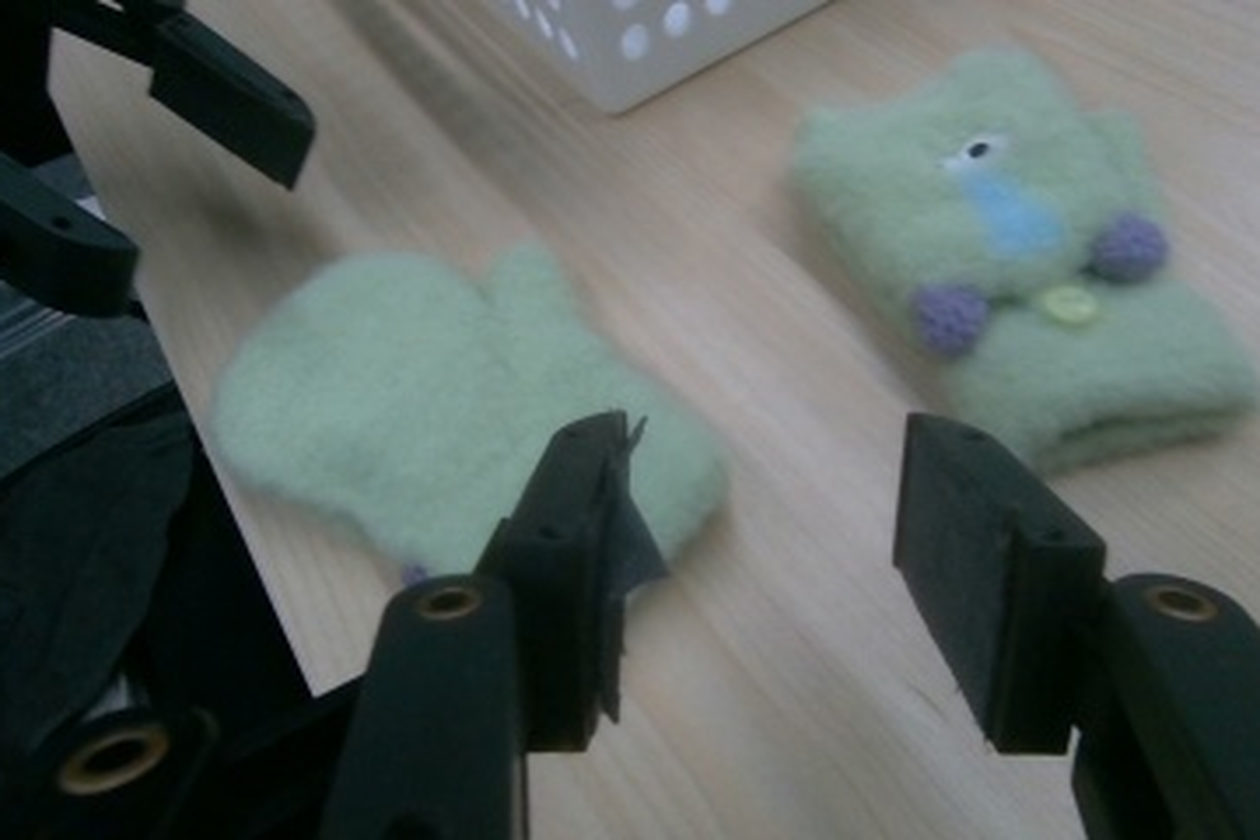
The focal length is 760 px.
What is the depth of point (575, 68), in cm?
23.3
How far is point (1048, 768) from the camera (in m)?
0.130
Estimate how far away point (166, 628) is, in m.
0.255
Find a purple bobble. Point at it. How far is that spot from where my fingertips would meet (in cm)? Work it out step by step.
Where the fingertips would meet: at (755, 464), depth ≈ 11.2 cm
Purple bobble: at (1132, 250), depth ≈ 16.1 cm
Ahead = object depth − fingertip depth = 16.1 − 11.2 = 4.9 cm
Right of the fingertips ≈ 8.4 cm
Down from the fingertips ≈ -4.3 cm
Total distance = √(ahead² + right² + down²) = √(4.9² + 8.4² + (-4.3)²) = 10.6 cm
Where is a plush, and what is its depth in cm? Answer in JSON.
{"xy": [978, 187], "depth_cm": 17.2}
